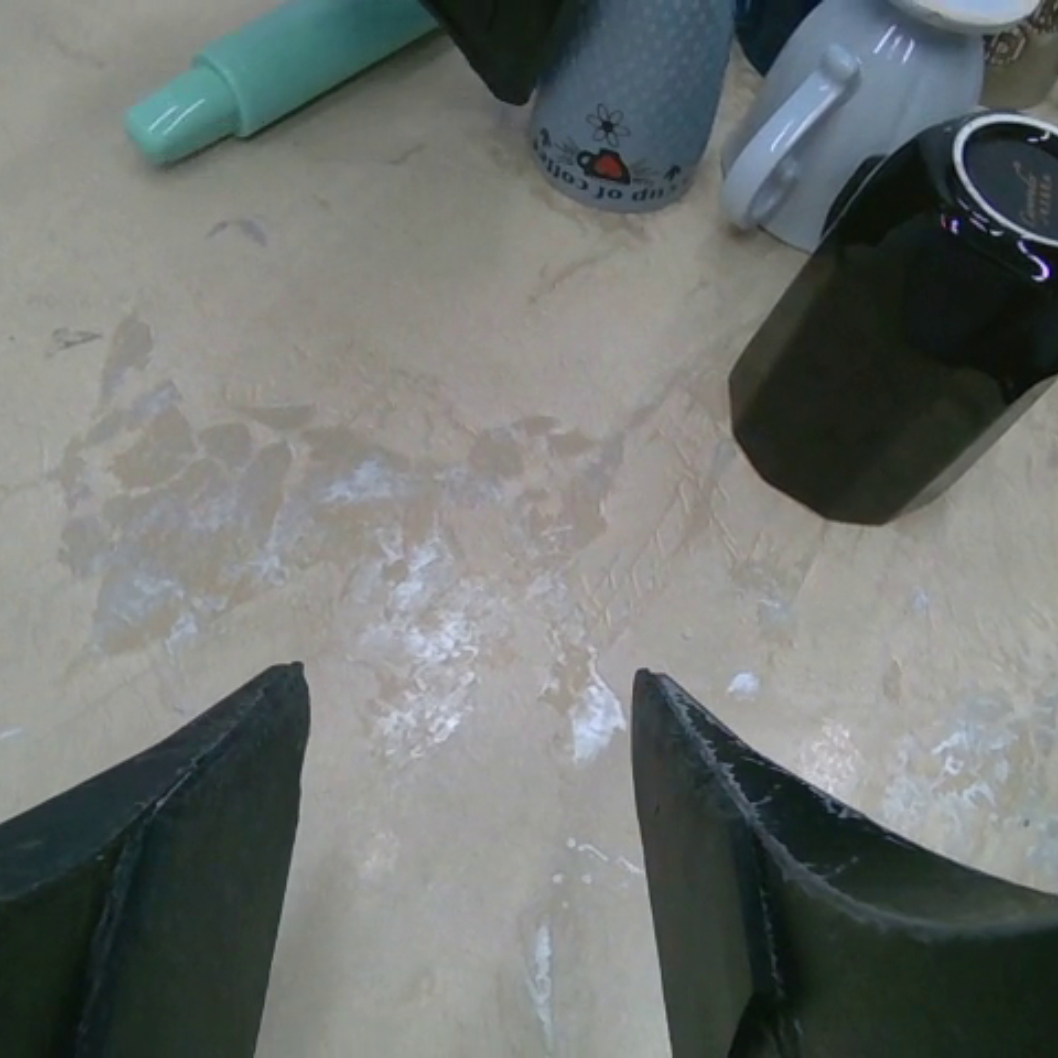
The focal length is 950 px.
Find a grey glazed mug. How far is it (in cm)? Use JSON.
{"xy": [631, 87], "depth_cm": 32.1}
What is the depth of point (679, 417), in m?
0.326
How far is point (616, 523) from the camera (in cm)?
30.4
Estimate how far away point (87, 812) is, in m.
0.089
